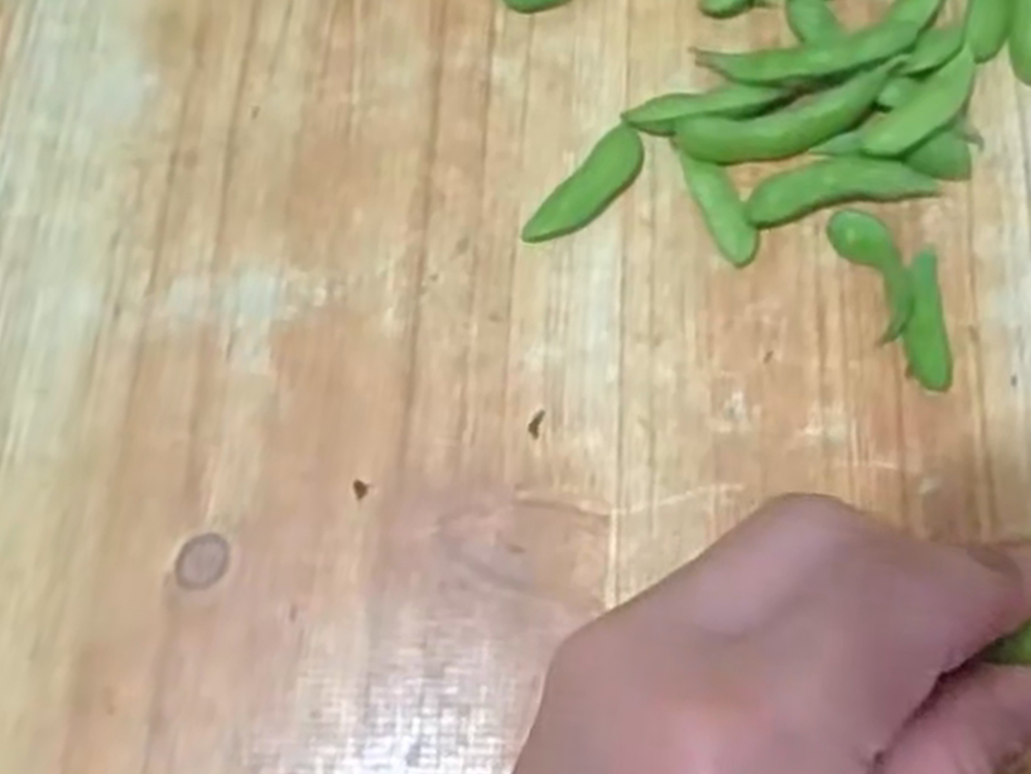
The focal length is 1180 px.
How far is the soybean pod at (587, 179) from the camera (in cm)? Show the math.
Endpoints: (635, 127), (530, 243)
True size ~ 4.1 cm
Size in the image = sqrt((635 - 530)**2 + (243 - 127)**2) = 156 px
Distance = focal length * true size / size in the image = 1180 * 4.1 / 156 = 31.0 cm
